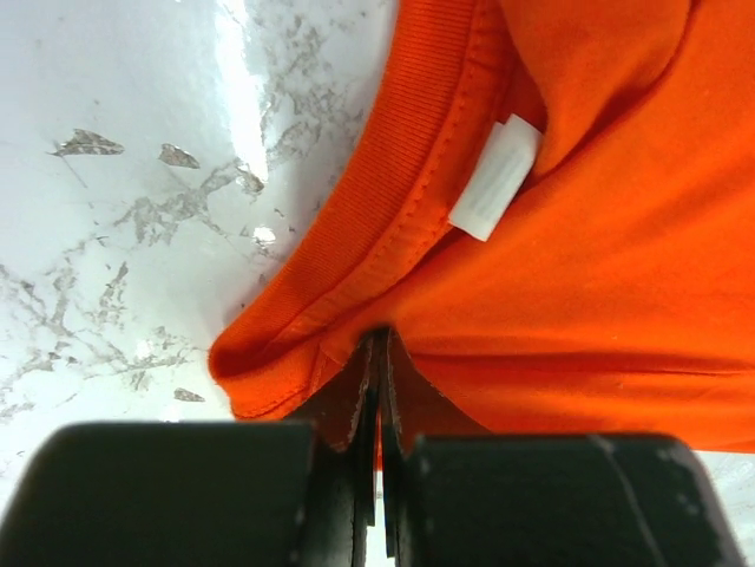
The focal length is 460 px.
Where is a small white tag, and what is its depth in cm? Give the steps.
Location: (507, 160)
Endpoints: (469, 233), (525, 122)
Apparent size = √((525 − 469)² + (233 − 122)²) = 124 px
Actual size ≈ 2.8 cm
Depth = focal length × actual size / apparent size = 460 × 2.8 / 124 = 10.4 cm
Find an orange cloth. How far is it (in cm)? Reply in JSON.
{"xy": [602, 313], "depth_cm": 14.2}
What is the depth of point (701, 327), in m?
0.147
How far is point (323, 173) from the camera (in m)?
0.118
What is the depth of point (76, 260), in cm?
12.7
